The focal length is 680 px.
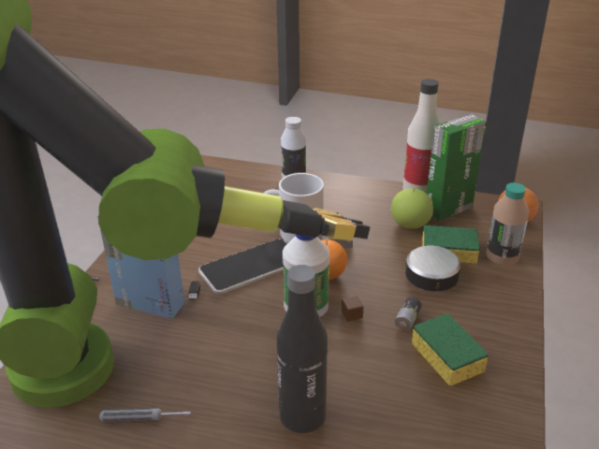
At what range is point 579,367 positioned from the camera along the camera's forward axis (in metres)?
2.131

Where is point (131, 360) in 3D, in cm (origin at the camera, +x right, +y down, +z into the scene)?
(-23.6, 19.1, 96.0)

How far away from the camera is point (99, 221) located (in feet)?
2.344

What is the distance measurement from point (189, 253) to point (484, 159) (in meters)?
1.676

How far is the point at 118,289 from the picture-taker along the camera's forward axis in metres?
1.036

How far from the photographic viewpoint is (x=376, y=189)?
52.54 inches

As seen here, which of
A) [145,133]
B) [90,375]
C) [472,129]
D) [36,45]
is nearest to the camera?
[36,45]

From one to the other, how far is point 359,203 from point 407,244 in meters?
0.152

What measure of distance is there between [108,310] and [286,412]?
360 millimetres

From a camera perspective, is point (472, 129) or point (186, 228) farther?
point (472, 129)

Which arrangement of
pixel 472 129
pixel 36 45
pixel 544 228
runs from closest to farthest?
pixel 36 45, pixel 472 129, pixel 544 228

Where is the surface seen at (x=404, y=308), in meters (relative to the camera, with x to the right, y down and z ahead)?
(0.155, 0.124, 1.009)

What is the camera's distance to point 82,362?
91.0 centimetres

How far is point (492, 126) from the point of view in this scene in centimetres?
248.2

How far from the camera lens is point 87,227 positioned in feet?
9.151

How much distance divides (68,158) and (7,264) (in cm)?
17.5

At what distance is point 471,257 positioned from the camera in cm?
112.9

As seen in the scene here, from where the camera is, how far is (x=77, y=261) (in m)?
2.602

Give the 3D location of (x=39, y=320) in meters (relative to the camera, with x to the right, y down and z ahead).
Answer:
(-0.311, 0.115, 0.818)

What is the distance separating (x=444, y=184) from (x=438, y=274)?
8.13 inches

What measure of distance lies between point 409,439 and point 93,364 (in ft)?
1.383

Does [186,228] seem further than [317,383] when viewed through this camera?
No

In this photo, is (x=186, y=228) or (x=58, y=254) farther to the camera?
(x=58, y=254)
